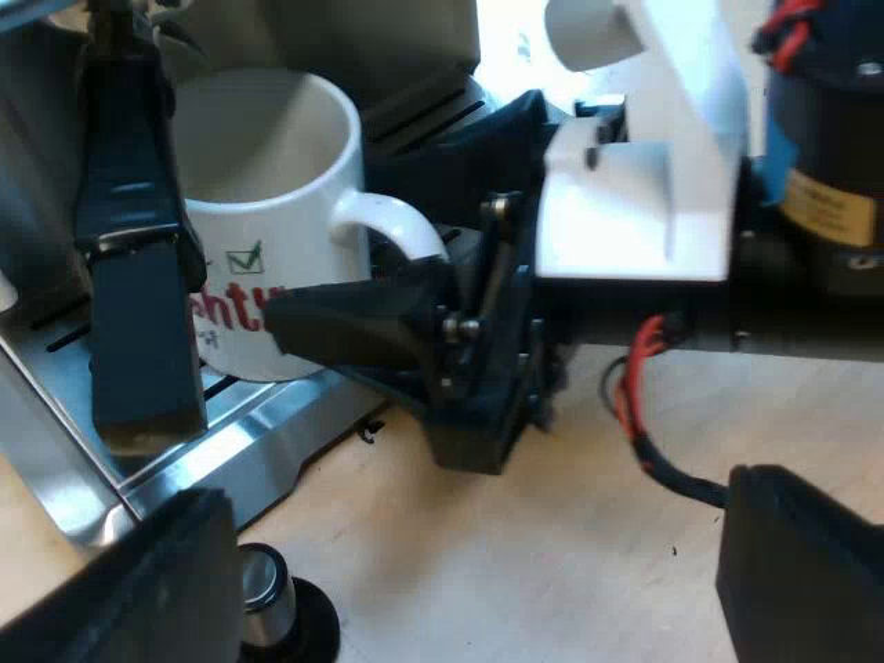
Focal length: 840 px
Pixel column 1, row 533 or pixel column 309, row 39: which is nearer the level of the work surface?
pixel column 1, row 533
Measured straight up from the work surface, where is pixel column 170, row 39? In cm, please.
17.4
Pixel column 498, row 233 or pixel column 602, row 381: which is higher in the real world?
pixel column 498, row 233
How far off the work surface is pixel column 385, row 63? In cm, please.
8.3
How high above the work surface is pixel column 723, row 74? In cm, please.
21.4
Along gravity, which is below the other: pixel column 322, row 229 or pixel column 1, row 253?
pixel column 1, row 253
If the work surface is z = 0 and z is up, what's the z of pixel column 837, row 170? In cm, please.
21.6
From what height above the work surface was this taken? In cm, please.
33.4
